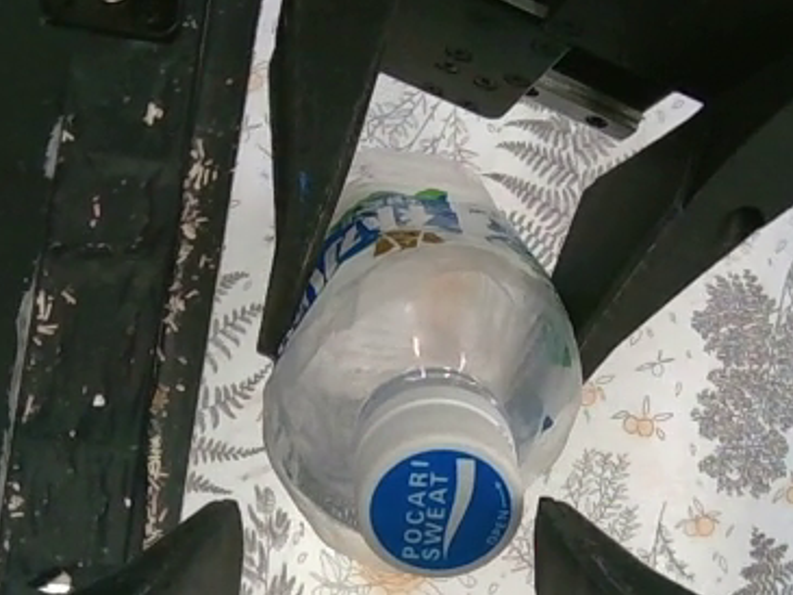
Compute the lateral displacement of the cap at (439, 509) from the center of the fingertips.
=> Right by 0.009 m.
